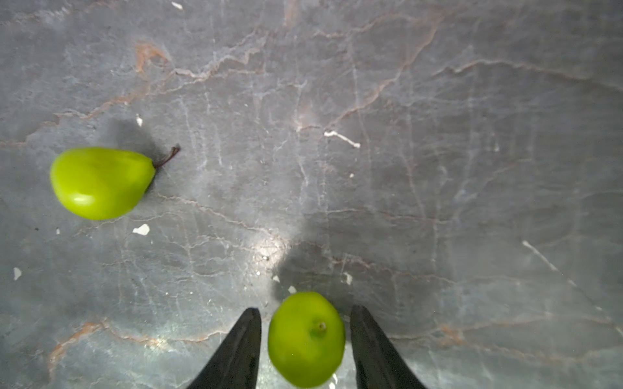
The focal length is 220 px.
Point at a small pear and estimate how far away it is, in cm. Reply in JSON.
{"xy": [100, 179], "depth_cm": 9.0}
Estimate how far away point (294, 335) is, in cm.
8.0
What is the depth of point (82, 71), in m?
0.113
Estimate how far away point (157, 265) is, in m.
0.122
